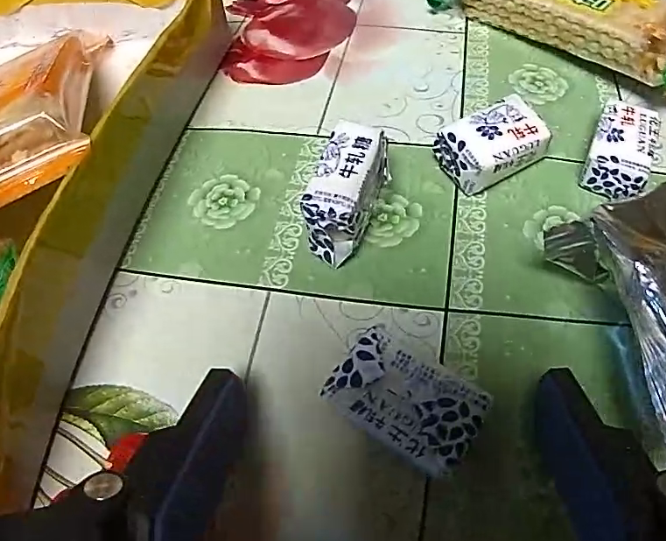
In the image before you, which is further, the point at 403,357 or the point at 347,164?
the point at 347,164

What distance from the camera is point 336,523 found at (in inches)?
4.35

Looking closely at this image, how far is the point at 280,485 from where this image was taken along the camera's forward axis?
4.58 inches

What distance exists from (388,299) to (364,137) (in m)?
0.044

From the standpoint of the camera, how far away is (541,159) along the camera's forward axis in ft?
0.528

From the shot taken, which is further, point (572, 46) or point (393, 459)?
point (572, 46)

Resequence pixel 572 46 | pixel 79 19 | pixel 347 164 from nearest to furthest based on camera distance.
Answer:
pixel 347 164, pixel 572 46, pixel 79 19

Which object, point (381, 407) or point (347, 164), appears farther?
point (347, 164)

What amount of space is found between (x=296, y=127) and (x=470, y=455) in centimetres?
11.7

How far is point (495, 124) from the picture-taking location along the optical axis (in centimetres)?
14.8

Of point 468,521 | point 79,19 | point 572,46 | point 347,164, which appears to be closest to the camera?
point 468,521

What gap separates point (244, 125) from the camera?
17.9cm

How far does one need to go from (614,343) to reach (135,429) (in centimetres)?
12.4

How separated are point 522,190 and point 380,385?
7.9 centimetres

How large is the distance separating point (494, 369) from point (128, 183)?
0.369ft

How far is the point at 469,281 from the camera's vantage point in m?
0.140

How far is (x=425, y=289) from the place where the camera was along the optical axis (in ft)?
0.460

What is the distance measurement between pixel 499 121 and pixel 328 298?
0.235 feet

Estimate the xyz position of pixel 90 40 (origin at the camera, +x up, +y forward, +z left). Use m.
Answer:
(0.100, 0.209, 0.111)

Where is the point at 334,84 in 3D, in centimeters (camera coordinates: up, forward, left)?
(6.7, 18.7, 0.0)

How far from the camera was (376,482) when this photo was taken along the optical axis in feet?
0.377

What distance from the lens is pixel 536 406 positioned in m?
0.114

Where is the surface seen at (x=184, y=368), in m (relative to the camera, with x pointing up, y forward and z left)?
(-0.025, 0.134, 0.038)
